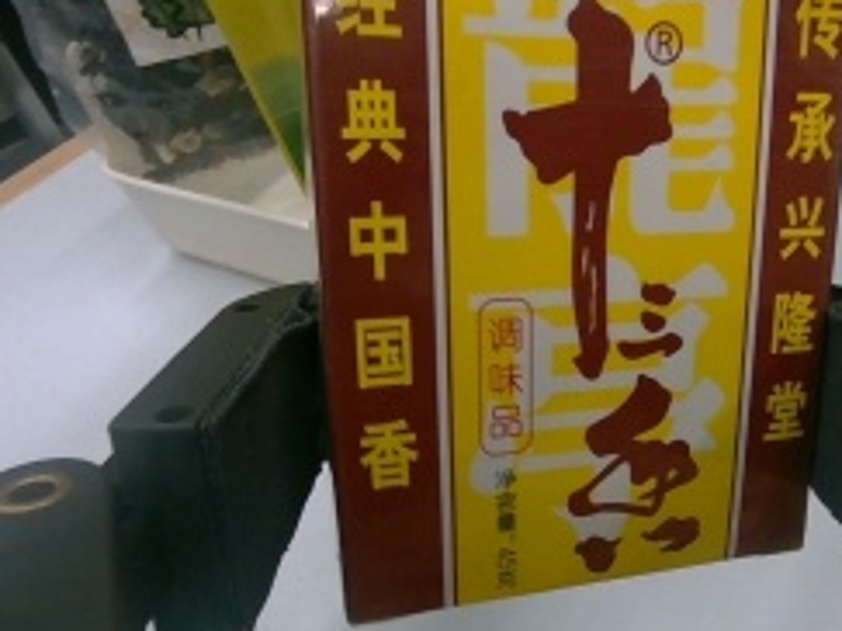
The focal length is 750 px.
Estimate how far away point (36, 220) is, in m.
0.40
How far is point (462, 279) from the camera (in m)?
0.08
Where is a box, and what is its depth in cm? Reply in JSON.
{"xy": [580, 105], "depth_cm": 7.8}
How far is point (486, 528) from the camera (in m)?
0.09
